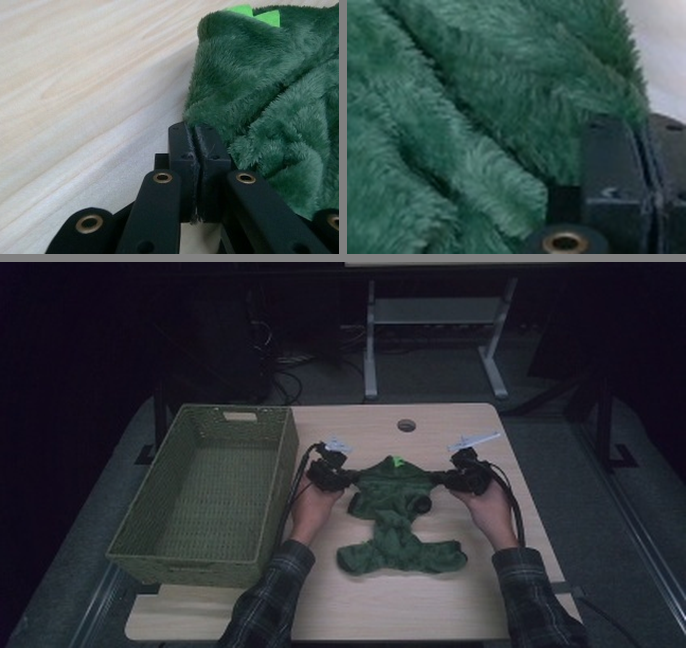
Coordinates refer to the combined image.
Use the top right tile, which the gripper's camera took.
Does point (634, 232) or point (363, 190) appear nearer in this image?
point (634, 232)

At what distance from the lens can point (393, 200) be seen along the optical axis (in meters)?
0.101

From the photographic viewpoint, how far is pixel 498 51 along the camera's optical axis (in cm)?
10.4

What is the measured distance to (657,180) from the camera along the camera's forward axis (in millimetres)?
82

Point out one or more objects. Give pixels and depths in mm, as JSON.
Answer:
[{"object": "fabric", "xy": [361, 127], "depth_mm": 112}]

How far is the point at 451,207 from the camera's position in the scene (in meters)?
0.106

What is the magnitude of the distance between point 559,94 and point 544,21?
0.58 inches

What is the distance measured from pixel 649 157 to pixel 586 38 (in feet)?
0.105

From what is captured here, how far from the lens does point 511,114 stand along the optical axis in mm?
107

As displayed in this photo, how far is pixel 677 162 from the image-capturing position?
0.273ft

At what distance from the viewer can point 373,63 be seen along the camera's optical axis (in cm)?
12.3

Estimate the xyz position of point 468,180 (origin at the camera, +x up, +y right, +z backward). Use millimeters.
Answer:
(-10, -9, -105)

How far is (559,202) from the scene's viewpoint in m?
0.084

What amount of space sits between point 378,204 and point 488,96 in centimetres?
2.9

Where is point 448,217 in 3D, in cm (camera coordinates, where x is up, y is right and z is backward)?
(-1.7, -1.2, -10.2)

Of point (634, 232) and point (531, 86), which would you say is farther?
point (531, 86)

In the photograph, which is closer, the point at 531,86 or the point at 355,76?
the point at 531,86
